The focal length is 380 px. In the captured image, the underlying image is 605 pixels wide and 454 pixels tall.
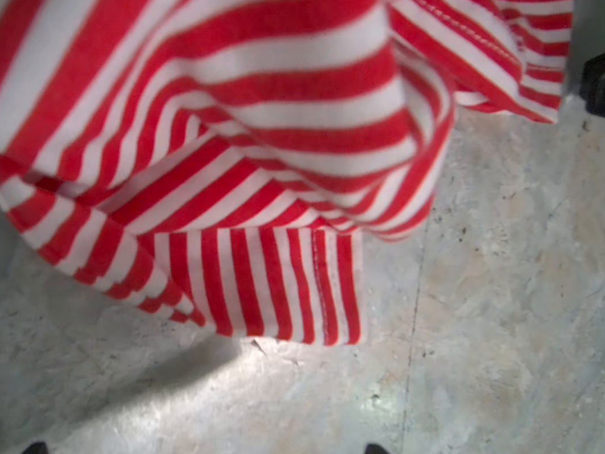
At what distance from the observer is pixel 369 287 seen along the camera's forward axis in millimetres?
150

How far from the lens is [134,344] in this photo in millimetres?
103

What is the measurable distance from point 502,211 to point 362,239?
0.235 feet

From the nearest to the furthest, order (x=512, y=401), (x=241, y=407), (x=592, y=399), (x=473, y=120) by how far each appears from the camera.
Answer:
(x=241, y=407)
(x=473, y=120)
(x=512, y=401)
(x=592, y=399)

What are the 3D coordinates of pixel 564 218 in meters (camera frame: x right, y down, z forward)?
(0.113, -0.003, 0.210)

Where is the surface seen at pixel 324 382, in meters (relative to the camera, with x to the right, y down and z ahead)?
(0.007, 0.053, 0.144)

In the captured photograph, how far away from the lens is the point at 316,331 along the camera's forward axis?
0.129 metres

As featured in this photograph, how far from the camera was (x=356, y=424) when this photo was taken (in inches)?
6.09

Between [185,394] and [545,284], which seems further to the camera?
[545,284]

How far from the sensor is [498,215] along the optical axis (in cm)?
18.5

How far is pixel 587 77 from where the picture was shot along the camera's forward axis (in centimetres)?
18.1

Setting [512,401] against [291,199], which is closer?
[291,199]

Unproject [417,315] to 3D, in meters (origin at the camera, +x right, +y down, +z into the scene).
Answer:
(0.042, 0.033, 0.166)

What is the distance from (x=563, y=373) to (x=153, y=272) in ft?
0.721

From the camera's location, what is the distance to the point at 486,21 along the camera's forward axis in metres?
0.144

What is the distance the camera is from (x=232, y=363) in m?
0.122

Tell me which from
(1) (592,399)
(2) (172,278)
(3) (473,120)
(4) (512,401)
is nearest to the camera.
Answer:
(2) (172,278)

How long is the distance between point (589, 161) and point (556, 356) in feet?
0.285

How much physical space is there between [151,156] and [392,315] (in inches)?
4.35

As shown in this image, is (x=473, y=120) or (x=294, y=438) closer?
(x=294, y=438)

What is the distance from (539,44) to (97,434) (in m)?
0.200

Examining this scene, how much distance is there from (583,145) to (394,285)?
0.116m

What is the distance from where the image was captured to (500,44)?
147 millimetres
